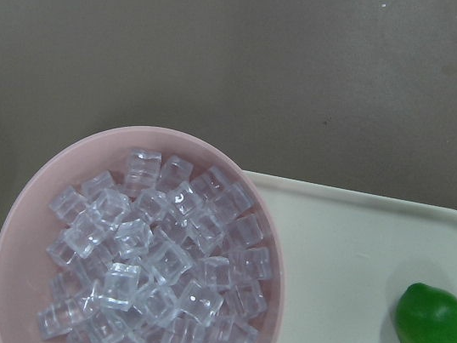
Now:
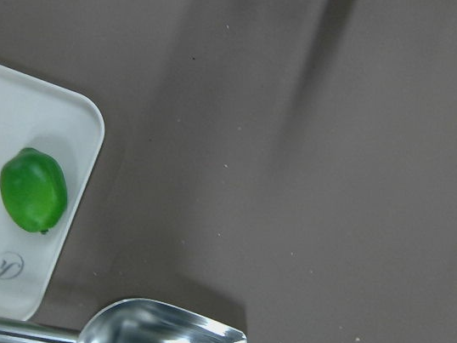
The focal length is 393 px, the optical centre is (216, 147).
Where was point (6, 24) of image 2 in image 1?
[334, 145]
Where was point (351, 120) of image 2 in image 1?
out of view
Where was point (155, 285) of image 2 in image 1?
out of view
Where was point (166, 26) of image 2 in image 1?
out of view
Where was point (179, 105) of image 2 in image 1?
out of view
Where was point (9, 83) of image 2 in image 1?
[354, 208]
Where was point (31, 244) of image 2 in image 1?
out of view
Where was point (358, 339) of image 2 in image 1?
out of view
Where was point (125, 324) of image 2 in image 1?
out of view
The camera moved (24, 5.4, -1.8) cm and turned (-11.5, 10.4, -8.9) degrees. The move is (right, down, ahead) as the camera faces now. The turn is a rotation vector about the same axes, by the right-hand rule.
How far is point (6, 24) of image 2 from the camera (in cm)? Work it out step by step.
In image 1: (334, 145)
Lens distortion: small
Corrected for the turn = (334, 145) rotated by (11.5, -10.4, 8.9) degrees = (266, 79)
Shift in x = 266 - 6 = 260 px
Pixels from centre = 266 - 216 = 50 px
Depth = (focal length · move right - pixels from centre · move ahead) / shift = (393 · 24 - 50 · (-1.8)) / 260 = (9432 - (-90)) / 260 = 9522 / 260 = 36.6 cm
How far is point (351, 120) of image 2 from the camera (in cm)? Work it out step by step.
In image 1: out of view, so can't triangulate
Depth by eye ≈ 36.5 cm
